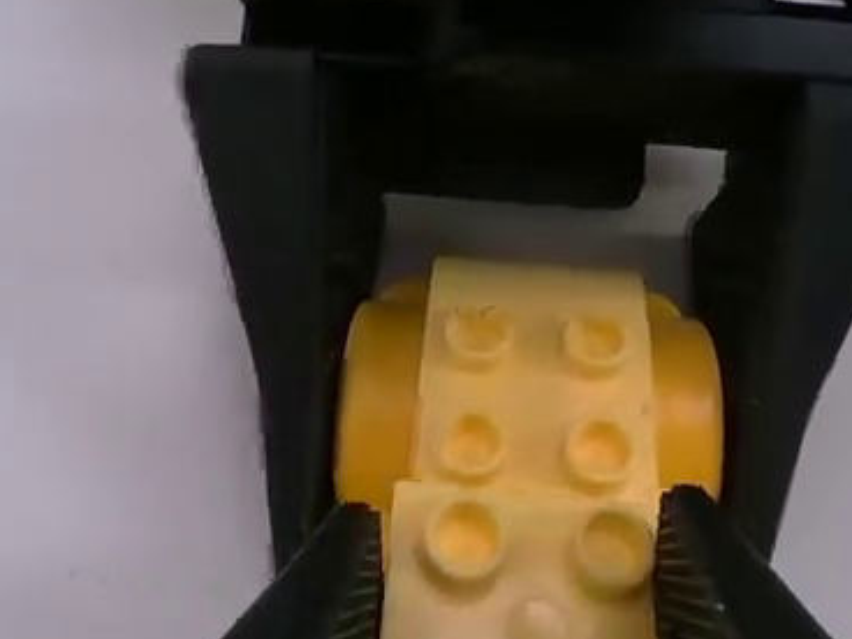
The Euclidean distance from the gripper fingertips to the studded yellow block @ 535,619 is 1.0 cm.
